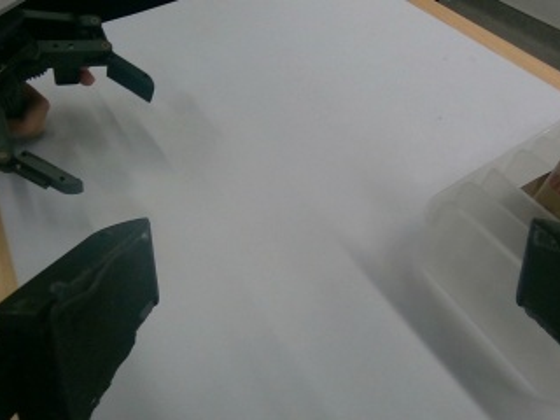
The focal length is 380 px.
Operator: How far from the camera would you say the spot at pixel 77,384 is?
Robot: 63 millimeters, roughly.
Operator: Determine the distance from the spot at pixel 119,373 to the container seen at 483,237.
Robot: Close to 246 millimeters.
Operator: Please compare the spot at pixel 394,83 and the container seen at 483,237 and say which is nearer to the camera.
Robot: Pretty sure it's the container seen at 483,237.
Operator: Which of the spot at pixel 119,373 and the spot at pixel 161,195 is at the front, depth-wise?
Robot: The spot at pixel 119,373 is the nearer one.
